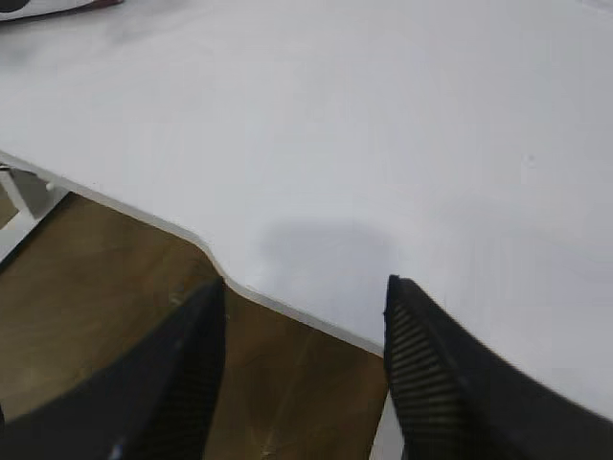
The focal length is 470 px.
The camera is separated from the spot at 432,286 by 14.1 in.
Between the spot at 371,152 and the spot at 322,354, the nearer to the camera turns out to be the spot at 371,152.
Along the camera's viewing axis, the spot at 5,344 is 40.5 in out.
